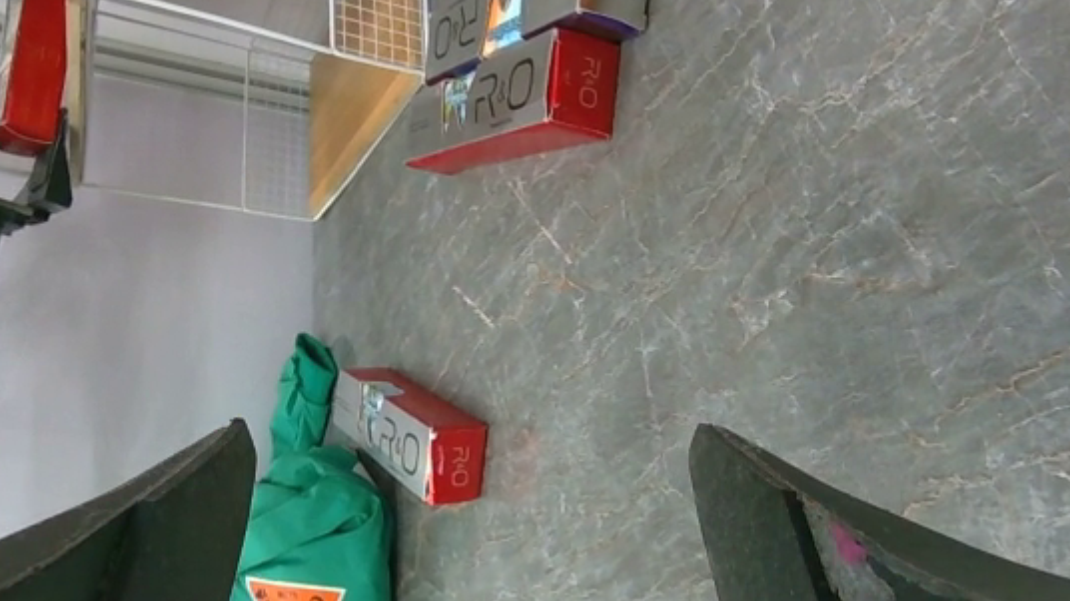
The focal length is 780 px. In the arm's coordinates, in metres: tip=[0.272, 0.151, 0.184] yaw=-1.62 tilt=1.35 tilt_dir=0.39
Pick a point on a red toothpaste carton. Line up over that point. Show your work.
Red toothpaste carton: pixel (535, 98)
Going straight down, the gripper lands at: (988, 462)
Gap right in the image ≈ -0.166 m
Gap up in the image ≈ 0.187 m
Image right, in the arm's axes = (cos(yaw), sin(yaw)) = (cos(-1.62), sin(-1.62)) = (-0.049, -0.999)
Image up, in the arm's axes = (-sin(yaw), cos(yaw)) = (0.999, -0.049)
Move = gap right × image right + gap up × image up = -0.166 × (-0.049, -0.999) + 0.187 × (0.999, -0.049) = (0.195, 0.157) m
New position = tip + move = (0.272, 0.151) + (0.195, 0.157) = (0.467, 0.308) m
Length of the move = √(0.195² + 0.157²) = 0.250 m
Lined up already (within 0.02 m)? 0.250 ≥ 0.02, so no
